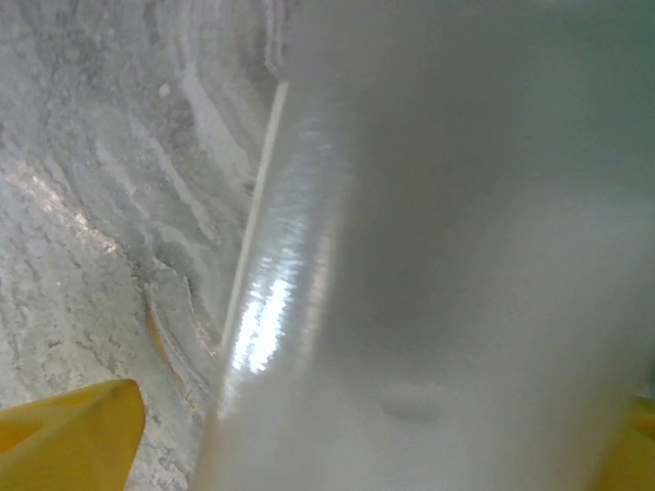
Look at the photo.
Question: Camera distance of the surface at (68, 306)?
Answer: ~0.095 meters

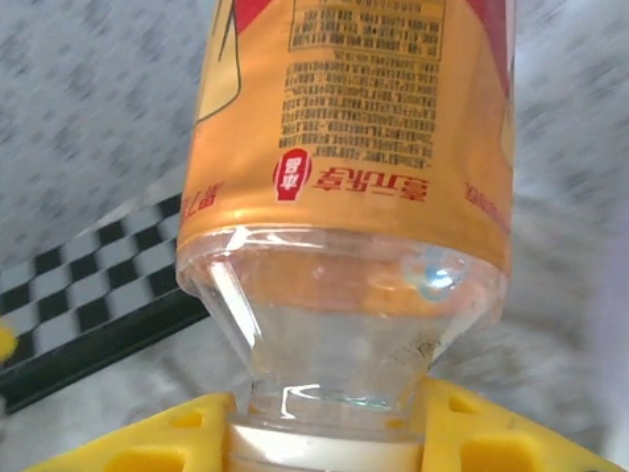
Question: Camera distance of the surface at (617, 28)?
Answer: ~0.432 meters

